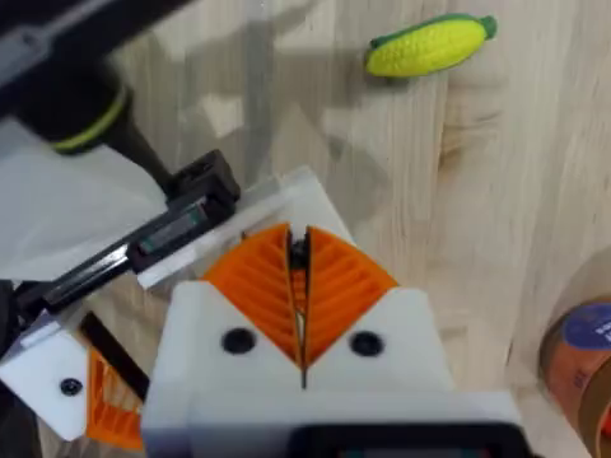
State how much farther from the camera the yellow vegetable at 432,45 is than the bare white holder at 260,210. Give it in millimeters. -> 134 mm
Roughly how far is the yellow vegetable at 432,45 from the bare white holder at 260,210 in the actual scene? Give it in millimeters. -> 208 mm
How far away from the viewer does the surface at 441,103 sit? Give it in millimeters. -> 368 mm
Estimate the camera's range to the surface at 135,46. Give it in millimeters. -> 338 mm
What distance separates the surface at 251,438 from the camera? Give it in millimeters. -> 101 mm
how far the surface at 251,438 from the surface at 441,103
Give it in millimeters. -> 326 mm
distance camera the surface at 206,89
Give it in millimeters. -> 351 mm
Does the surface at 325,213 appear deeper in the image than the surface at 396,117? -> no
